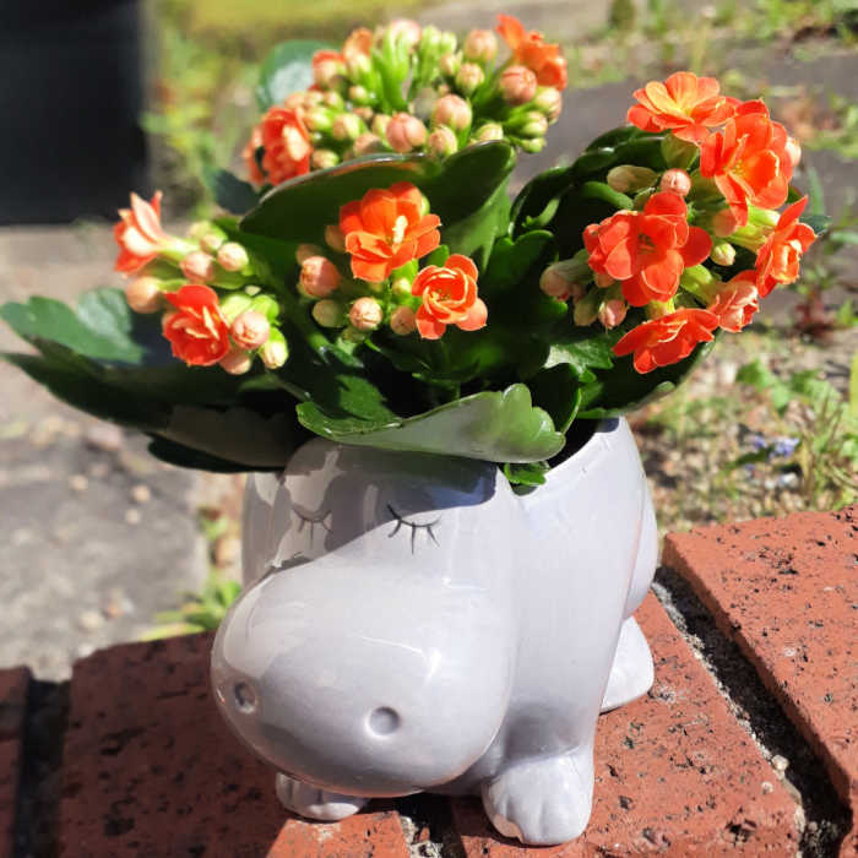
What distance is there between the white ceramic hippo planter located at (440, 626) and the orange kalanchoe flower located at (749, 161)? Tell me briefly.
It comes to 10.1 centimeters.
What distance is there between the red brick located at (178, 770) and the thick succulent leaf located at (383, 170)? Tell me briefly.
It comes to 16.8 centimeters.
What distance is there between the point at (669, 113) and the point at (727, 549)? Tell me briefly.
It comes to 15.2 centimeters.
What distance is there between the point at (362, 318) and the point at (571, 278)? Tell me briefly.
It comes to 4.0 centimeters.
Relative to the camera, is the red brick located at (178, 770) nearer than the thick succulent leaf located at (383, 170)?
No.
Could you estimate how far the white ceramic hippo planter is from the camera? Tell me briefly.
30.3 centimeters or so.
